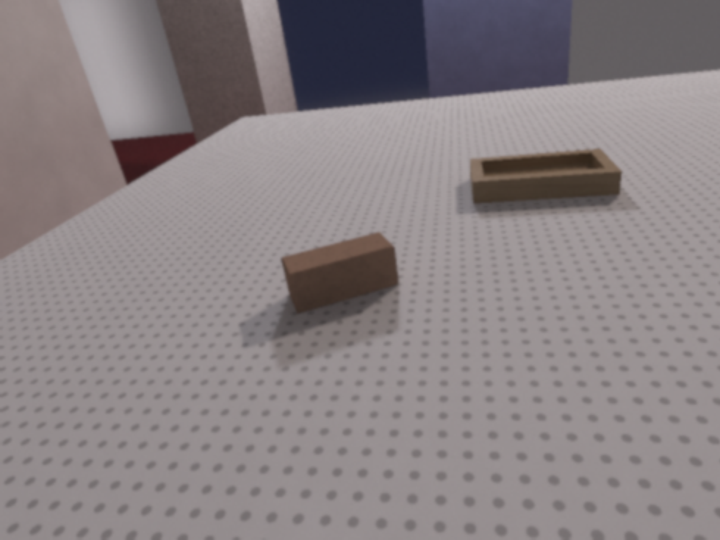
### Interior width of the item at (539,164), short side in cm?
3.7 cm

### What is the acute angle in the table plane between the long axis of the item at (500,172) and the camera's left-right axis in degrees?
9 degrees

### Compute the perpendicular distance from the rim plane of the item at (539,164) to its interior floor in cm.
0.8 cm

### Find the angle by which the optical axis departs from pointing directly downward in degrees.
62 degrees

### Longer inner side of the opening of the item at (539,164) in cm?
7.9 cm

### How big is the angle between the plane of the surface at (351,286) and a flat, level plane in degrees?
90 degrees

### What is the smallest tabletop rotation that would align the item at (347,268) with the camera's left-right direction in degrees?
18 degrees

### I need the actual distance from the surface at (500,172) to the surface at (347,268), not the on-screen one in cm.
17.8 cm

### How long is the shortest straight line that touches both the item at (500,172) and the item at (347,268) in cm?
10.1 cm

